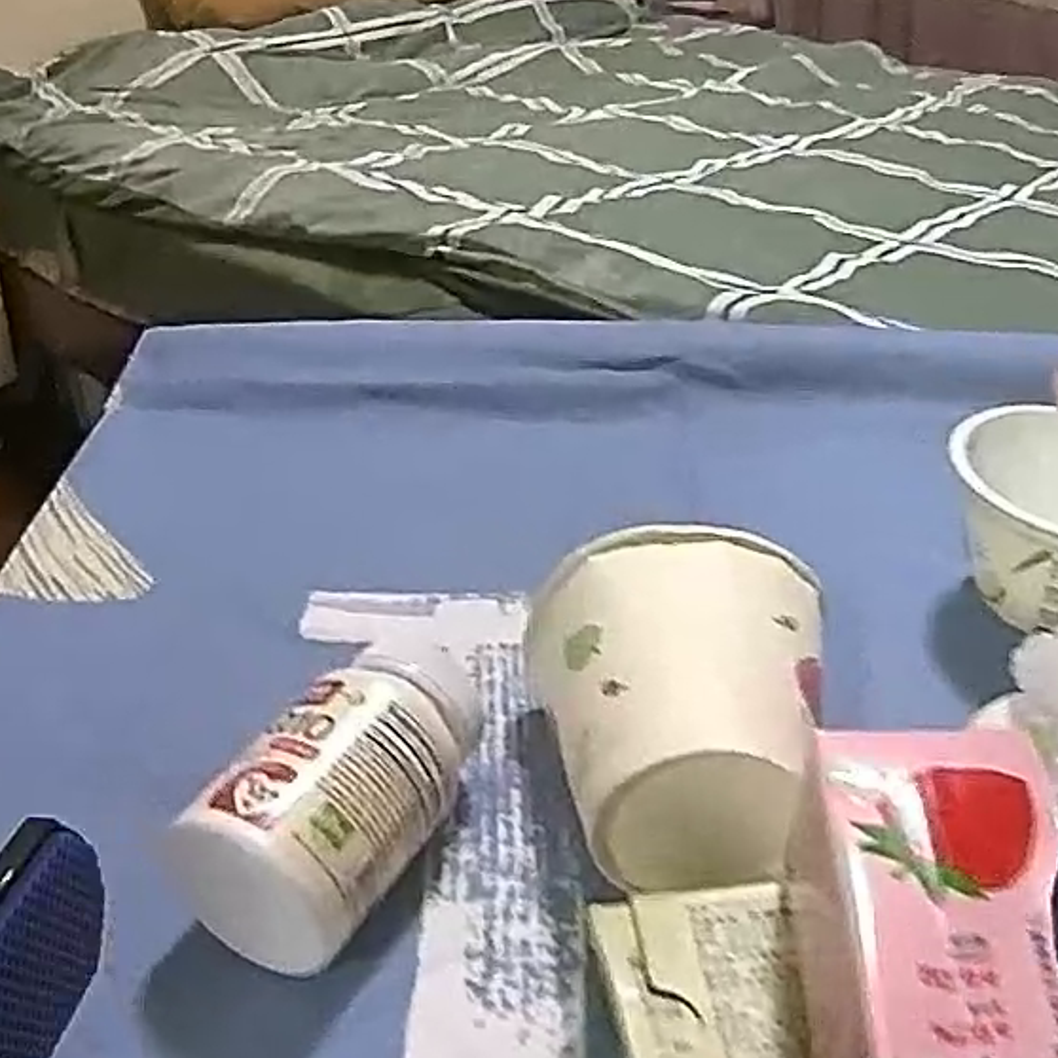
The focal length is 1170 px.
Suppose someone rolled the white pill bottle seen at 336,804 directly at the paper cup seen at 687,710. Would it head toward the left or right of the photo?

right

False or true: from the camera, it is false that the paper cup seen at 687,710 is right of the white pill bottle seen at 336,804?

false

